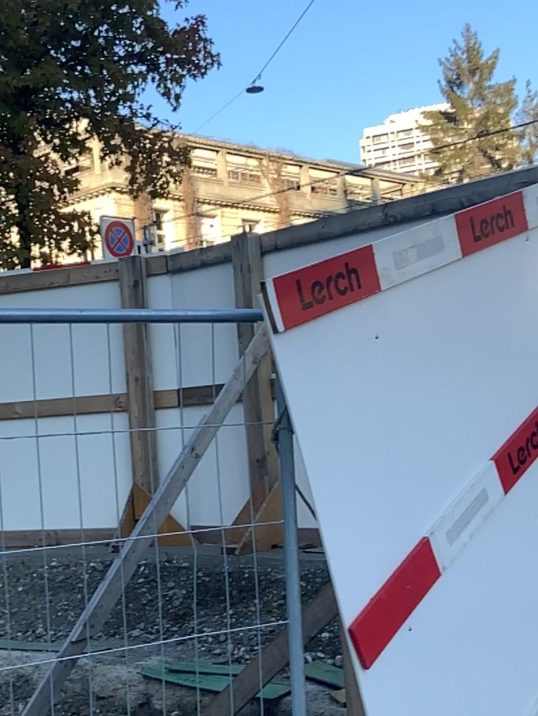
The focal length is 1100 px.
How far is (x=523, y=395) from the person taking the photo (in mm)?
4224

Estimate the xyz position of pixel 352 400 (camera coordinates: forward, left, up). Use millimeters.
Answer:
(3330, -250, -131)

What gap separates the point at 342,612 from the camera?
3.15 metres

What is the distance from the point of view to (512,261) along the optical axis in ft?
13.8

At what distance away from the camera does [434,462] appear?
3.69 meters

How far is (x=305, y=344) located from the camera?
3.17 metres

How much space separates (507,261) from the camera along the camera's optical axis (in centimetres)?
418

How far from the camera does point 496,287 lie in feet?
13.5

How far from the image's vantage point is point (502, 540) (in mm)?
4012

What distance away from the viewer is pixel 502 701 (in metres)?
3.92
